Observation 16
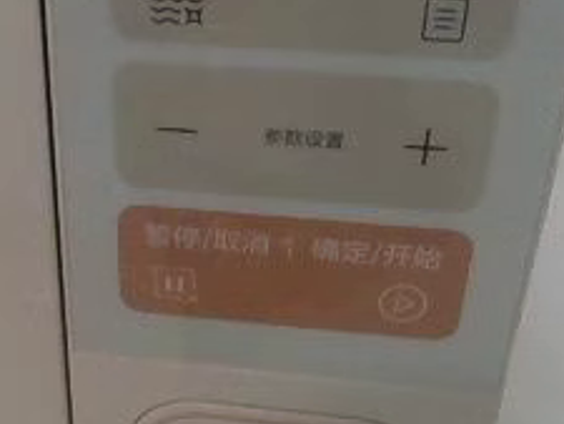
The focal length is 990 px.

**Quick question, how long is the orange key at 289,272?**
6.0 cm

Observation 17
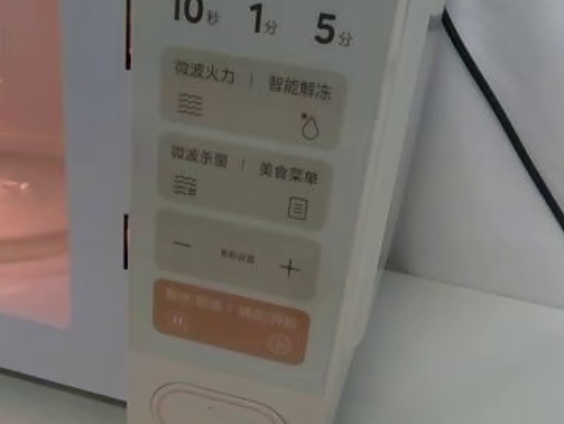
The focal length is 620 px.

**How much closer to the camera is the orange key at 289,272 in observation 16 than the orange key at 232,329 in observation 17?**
5.5 cm

